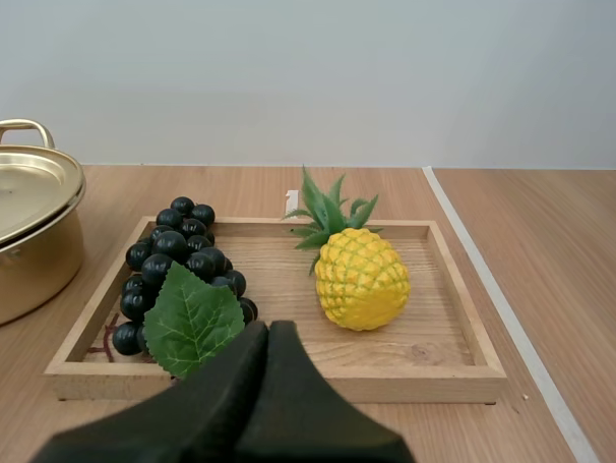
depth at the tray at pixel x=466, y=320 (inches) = 10.3
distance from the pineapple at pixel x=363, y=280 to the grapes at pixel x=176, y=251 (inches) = 4.7
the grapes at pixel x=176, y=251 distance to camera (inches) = 9.9
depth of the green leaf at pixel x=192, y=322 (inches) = 8.7
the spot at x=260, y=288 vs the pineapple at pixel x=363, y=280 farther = spot at x=260, y=288
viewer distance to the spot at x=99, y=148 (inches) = 18.6
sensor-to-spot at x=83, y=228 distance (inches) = 14.9
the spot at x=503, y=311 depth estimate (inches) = 11.6
